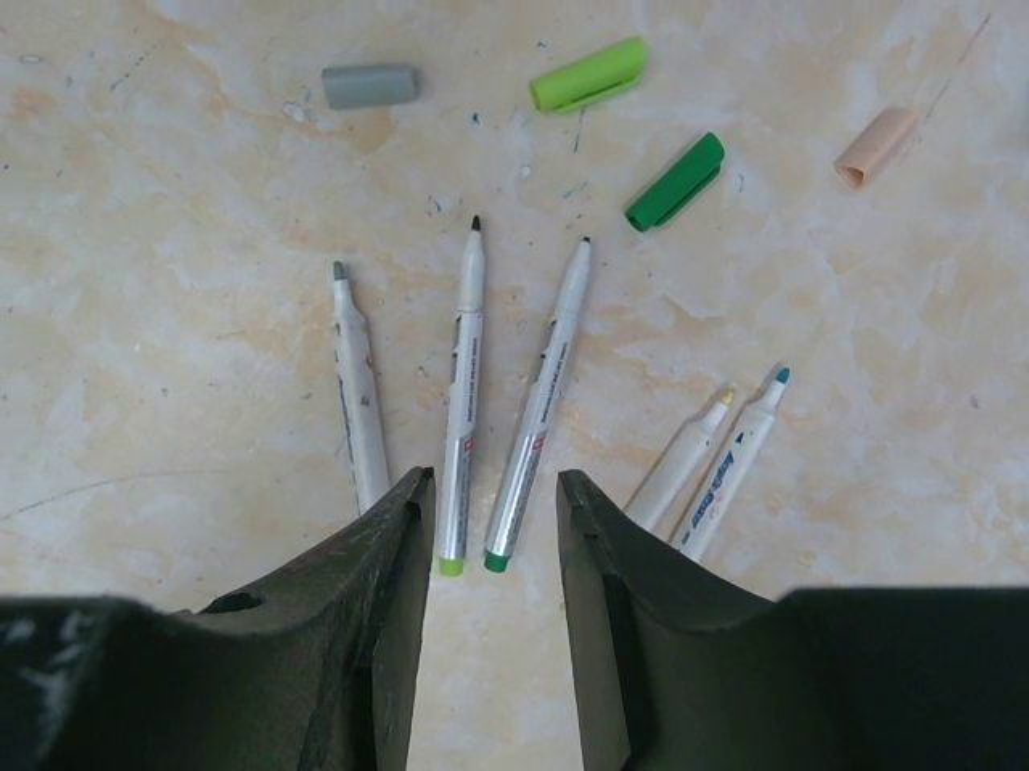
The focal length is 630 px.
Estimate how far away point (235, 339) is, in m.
0.23
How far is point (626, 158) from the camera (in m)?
0.23
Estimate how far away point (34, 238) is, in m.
0.22
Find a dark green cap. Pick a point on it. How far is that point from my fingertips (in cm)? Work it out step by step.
Where the fingertips would meet: at (498, 476), depth: about 14.9 cm
Dark green cap: at (698, 167), depth: about 22.9 cm
Ahead = object depth - fingertip depth = 22.9 - 14.9 = 8.0 cm
Right of the fingertips: about 7.1 cm
Down from the fingertips: about -10.2 cm
Distance = sqrt(ahead^2 + right^2 + down^2) = sqrt(8.0^2 + 7.1^2 + (-10.2)^2) = 14.8 cm
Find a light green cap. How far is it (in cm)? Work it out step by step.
Position in the image: (608, 71)
Opposite edges: (534, 103), (647, 56)
Size in the image = sqrt((647 - 534)^2 + (103 - 56)^2) = 122 px
Actual size: about 4.3 cm
Depth = focal length * actual size / size in the image = 630 * 4.3 / 122 = 22.2 cm
